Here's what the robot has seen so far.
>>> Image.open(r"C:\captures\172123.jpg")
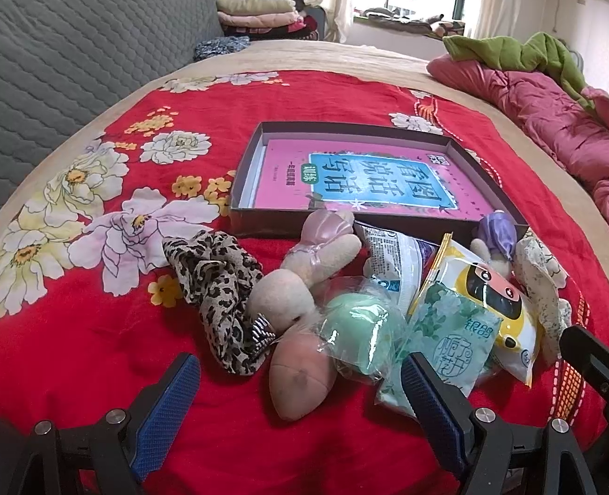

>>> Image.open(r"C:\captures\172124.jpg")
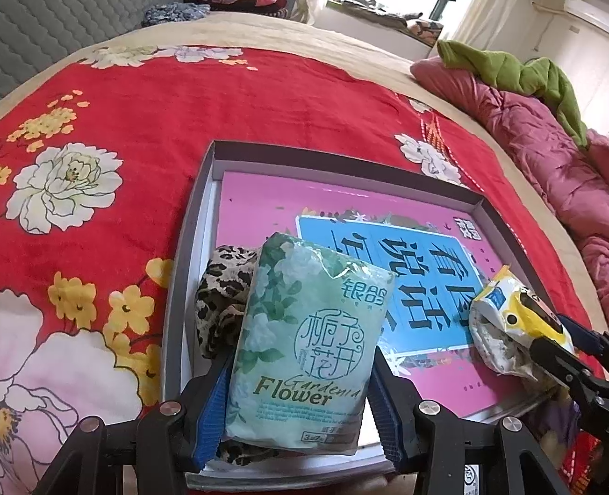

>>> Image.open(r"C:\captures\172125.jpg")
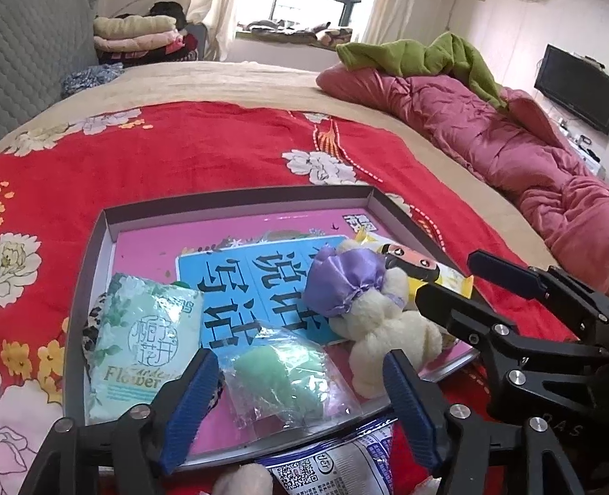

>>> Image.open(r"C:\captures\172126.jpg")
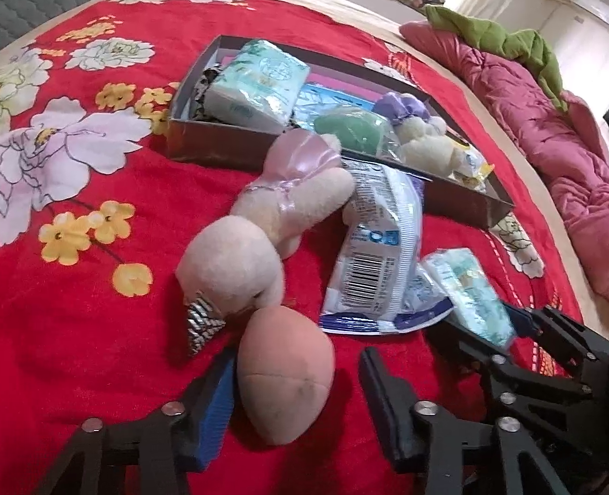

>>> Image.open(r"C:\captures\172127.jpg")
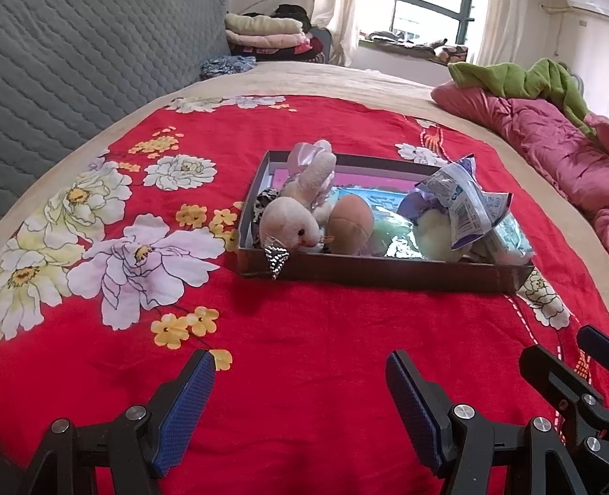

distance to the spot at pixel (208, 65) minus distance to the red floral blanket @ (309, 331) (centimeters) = 92.8
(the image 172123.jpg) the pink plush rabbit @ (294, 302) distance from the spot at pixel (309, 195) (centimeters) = 16.1
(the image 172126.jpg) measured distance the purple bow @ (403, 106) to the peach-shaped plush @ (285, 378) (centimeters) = 23.7
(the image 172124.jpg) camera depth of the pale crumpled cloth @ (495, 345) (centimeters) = 16.1
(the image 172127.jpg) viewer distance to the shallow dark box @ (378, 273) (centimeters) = 23.5
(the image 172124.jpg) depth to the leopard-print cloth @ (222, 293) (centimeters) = 12.4
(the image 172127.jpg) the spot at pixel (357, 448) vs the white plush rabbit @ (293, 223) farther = white plush rabbit @ (293, 223)
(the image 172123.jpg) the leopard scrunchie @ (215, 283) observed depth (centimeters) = 16.5
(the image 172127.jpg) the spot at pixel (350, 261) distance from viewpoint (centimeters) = 22.9
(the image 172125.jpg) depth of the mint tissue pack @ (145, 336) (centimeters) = 11.4
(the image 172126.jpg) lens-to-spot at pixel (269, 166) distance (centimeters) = 12.5
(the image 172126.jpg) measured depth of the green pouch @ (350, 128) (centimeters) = 17.5
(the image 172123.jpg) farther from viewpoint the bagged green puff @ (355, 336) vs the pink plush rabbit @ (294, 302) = pink plush rabbit
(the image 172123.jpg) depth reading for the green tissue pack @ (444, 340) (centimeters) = 14.3
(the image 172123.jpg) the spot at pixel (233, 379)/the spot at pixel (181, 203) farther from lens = spot at pixel (181, 203)
